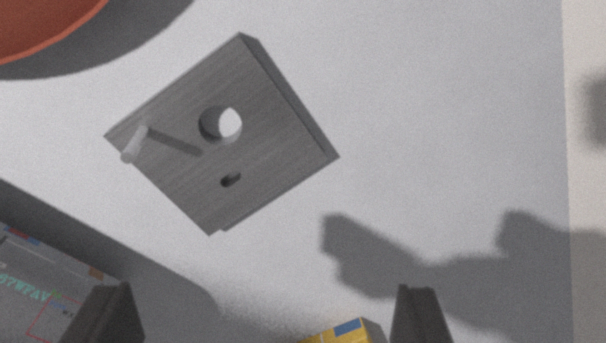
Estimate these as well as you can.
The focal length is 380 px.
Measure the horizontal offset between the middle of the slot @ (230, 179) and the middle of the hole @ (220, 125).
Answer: ~0.026 m
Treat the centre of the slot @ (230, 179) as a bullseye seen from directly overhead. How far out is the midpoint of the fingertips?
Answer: ~0.012 m
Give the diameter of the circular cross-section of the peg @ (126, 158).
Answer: ~0.005 m
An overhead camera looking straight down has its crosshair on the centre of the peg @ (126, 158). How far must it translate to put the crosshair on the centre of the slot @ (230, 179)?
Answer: ~0.041 m
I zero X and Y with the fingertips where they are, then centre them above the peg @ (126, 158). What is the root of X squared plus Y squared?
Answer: ~0.050 m
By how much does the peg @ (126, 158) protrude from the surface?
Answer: ~0.026 m
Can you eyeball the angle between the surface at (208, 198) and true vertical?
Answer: ~90 deg
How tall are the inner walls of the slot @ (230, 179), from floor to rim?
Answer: ~0.007 m
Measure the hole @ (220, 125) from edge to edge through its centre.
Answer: ~0.018 m
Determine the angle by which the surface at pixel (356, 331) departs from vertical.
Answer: ~0 deg
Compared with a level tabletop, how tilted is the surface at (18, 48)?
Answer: ~44 deg
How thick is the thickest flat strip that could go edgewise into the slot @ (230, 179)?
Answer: ~0.005 m
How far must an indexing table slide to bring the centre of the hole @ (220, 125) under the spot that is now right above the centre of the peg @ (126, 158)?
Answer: ~0.031 m
